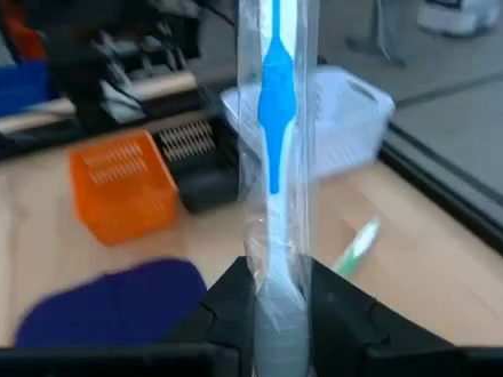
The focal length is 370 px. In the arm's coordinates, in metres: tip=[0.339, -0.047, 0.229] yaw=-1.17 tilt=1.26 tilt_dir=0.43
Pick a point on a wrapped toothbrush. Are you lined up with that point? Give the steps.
Wrapped toothbrush: pixel (271, 149)
Spot straight below the gripper: (271, 270)
Offset right in the image ~ 0.003 m
Offset up in the image ~ 0.012 m
Image right, in the arm's axes = (cos(yaw), sin(yaw)) = (cos(-1.17), sin(-1.17)) = (0.390, -0.921)
Image up, in the arm's axes = (-sin(yaw), cos(yaw)) = (0.921, 0.390)
Move = offset right * image right + offset up * image up = 0.003 * (0.390, -0.921) + 0.012 * (0.921, 0.390) = (0.012, 0.002) m
Target = tip + move = (0.339, -0.047) + (0.012, 0.002) = (0.351, -0.045) m
Length of the move = sqrt(0.012**2 + 0.002**2) = 0.012 m
Lined up (within 0.02 m)? 0.012 < 0.02, so yes
